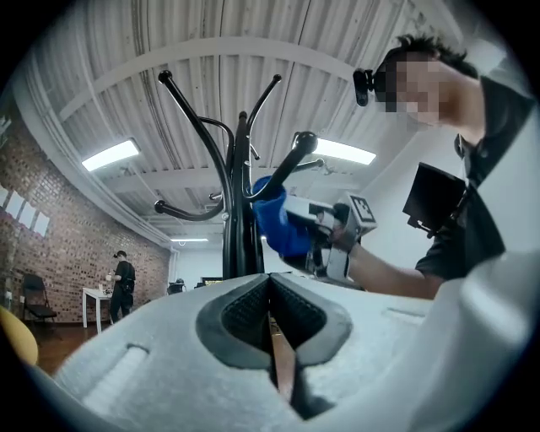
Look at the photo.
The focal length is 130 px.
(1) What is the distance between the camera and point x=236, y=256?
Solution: 0.15m
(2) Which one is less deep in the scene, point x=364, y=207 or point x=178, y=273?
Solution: Point x=364, y=207
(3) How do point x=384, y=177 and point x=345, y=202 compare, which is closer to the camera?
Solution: Point x=345, y=202
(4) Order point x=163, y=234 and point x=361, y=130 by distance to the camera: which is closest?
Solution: Point x=361, y=130
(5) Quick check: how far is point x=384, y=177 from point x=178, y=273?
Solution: 6.59m
